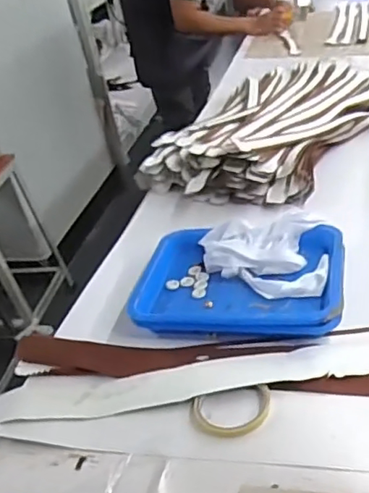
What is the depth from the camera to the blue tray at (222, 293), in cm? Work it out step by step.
Edge pixels: (127, 300), (343, 299)
Actual size across the view ~ 31.1 cm
Apparent size = sqrt((343 - 127)**2 + (300 - 299)**2) = 216 px
Focal length ~ 560 px
Distance = focal length * actual size / apparent size = 560 * 31.1 / 216 = 80.6 cm
